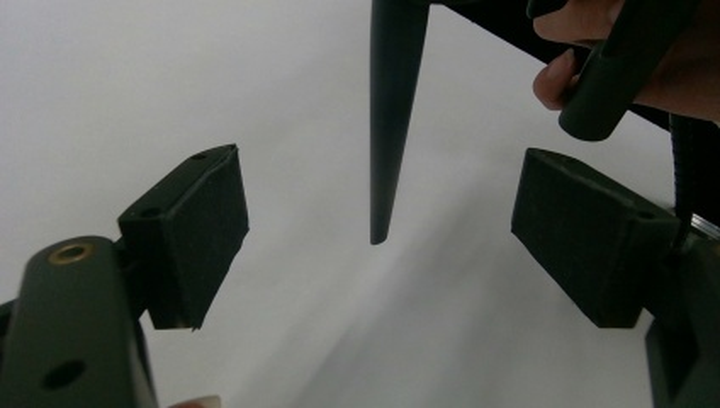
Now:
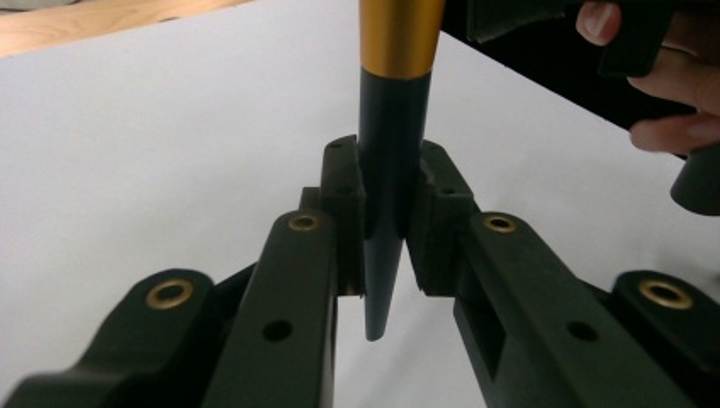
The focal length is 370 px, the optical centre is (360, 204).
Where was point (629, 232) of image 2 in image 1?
hidden
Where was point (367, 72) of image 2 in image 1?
moved
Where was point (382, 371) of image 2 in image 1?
[314, 330]
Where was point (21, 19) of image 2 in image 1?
out of view
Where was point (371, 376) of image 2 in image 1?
[300, 336]
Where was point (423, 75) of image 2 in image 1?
moved
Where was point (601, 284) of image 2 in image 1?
hidden
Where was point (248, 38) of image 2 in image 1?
out of view
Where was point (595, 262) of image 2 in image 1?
hidden
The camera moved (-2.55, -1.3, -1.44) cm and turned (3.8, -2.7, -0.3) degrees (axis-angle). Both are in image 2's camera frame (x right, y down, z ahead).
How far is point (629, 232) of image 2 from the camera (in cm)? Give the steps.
In image 1: hidden, so can't triangulate
Depth by eye: about 29.4 cm
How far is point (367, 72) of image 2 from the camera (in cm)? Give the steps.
In image 1: it moved, so can't triangulate
Depth by eye: about 8.2 cm
